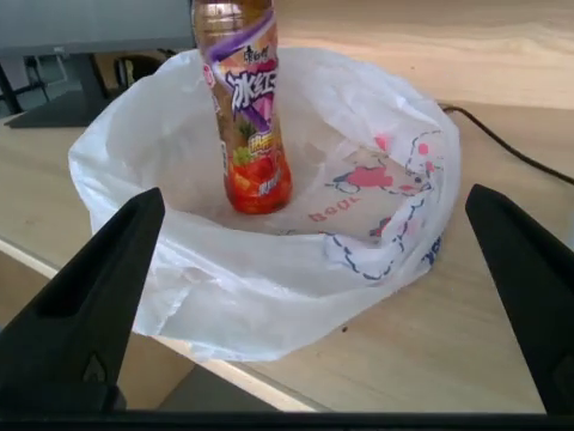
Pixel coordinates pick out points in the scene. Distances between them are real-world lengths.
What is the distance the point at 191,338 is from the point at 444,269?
0.596 ft

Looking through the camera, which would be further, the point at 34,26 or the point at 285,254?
the point at 34,26

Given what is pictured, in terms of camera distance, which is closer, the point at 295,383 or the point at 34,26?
the point at 295,383

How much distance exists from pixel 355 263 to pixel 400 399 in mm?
83

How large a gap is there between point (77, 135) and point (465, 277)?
591mm

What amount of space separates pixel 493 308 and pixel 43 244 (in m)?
0.386

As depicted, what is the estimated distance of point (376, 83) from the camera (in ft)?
1.287

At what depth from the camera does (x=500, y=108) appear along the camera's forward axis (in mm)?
522

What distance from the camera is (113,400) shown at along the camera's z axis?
2.38 inches

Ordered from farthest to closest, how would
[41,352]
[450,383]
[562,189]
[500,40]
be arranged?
[500,40] > [562,189] > [450,383] > [41,352]

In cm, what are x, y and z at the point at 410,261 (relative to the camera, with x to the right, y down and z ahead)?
(7.9, 3.0, 25.0)

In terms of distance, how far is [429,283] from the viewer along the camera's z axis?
27.3 centimetres

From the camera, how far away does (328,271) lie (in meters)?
0.255

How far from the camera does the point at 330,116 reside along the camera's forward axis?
0.417m

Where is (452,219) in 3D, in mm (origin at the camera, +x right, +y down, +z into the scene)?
(140, 4, 328)

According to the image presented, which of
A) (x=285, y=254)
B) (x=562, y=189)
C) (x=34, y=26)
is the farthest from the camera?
(x=34, y=26)

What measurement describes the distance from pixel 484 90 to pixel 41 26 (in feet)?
2.337

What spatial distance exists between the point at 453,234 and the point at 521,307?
23.5cm

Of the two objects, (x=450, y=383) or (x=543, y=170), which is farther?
(x=543, y=170)

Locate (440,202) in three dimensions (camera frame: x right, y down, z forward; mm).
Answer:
(107, -9, 271)

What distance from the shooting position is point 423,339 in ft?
0.783

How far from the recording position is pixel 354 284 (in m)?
0.248

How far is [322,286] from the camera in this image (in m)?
0.246
